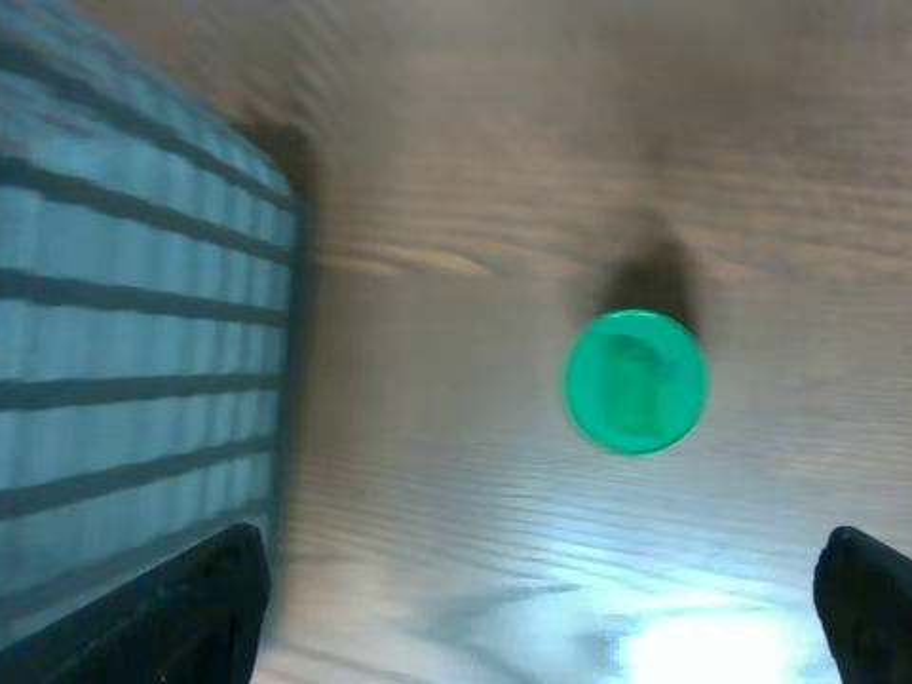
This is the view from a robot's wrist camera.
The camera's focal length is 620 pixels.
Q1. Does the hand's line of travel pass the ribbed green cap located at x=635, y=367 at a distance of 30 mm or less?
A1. No

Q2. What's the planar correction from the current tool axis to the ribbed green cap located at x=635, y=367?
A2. Right: 44 mm, then down: 59 mm

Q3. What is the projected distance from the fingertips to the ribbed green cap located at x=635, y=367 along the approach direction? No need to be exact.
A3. 172 mm

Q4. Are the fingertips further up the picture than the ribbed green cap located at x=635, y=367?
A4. No

